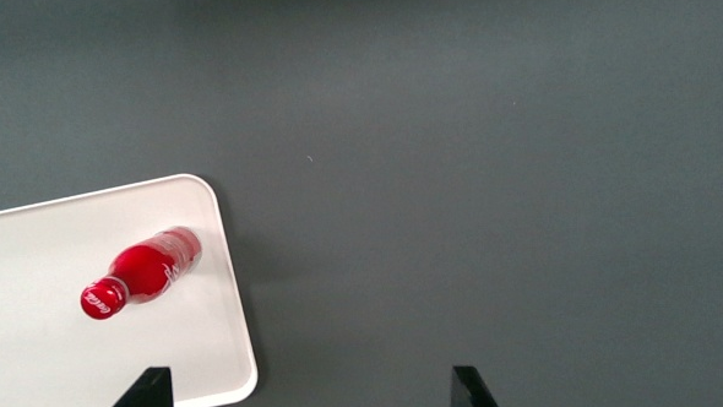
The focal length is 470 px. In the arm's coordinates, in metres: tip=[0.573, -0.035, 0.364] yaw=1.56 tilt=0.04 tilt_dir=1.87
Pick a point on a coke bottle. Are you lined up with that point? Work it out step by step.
Coke bottle: at (139, 272)
Going straight down, the gripper lands at: (317, 222)
Error right in the image ≈ -0.146 m
Error up in the image ≈ -0.020 m
Image right, in the arm's axes = (cos(yaw), sin(yaw)) = (cos(1.56), sin(1.56)) = (0.011, 1.000)
Image up, in the arm's axes = (-sin(yaw), cos(yaw)) = (-1.000, 0.011)
Move = error right × image right + error up × image up = -0.146 × (0.011, 1.000) + (-0.020) × (-1.000, 0.011) = (0.018, -0.146) m
Target = tip + move = (0.573, -0.035) + (0.018, -0.146) = (0.591, -0.181) m
Length of the move = √(0.018² + (-0.146)²) = 0.147 m
Lined up (within 0.02 m)? 0.147 ≥ 0.02, so no
